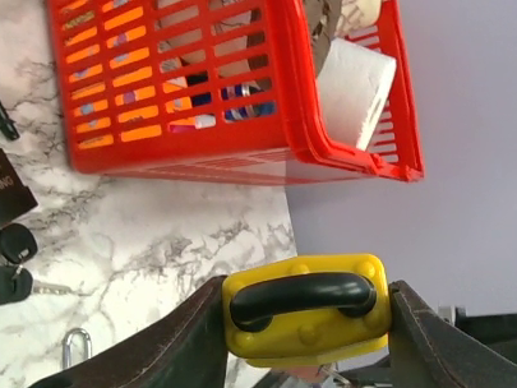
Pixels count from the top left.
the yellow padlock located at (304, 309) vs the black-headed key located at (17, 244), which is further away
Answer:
the black-headed key
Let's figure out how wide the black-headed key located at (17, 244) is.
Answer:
about 0.023 m
